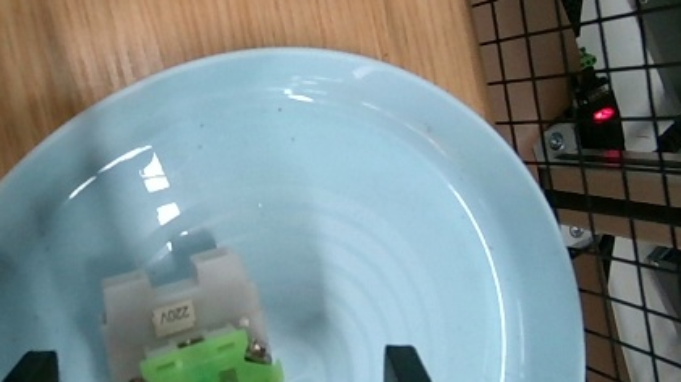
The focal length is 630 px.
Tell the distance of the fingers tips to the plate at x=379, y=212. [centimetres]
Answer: 6.2
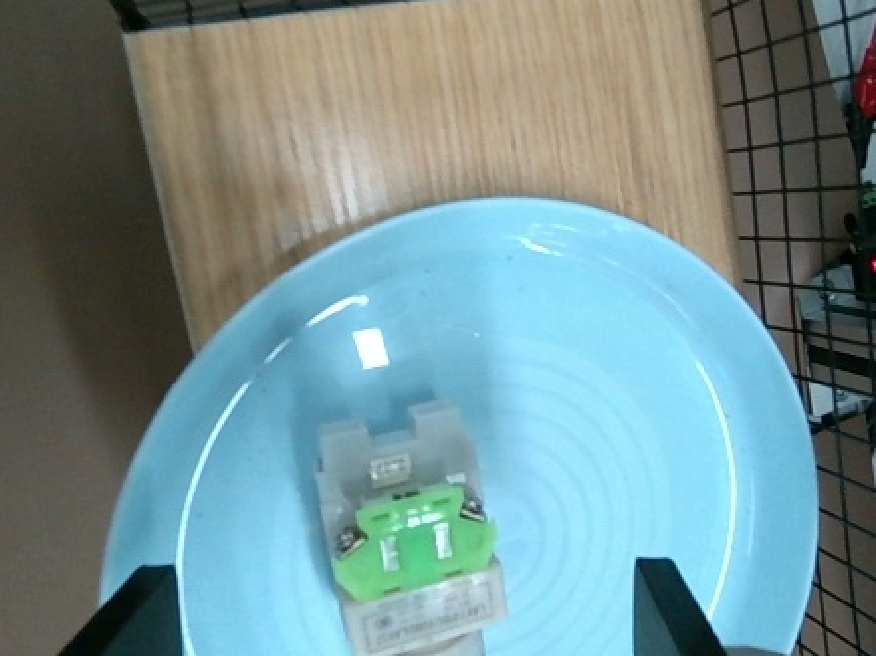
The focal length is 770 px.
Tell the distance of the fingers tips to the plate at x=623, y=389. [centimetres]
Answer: 8.2
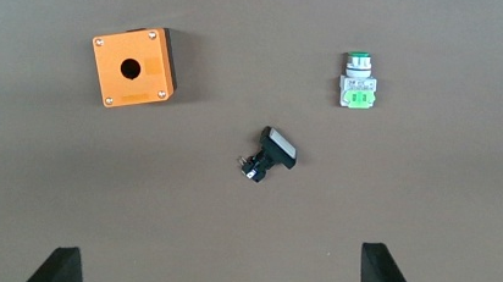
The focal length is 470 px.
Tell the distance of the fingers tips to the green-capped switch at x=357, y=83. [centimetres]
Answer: 40.3
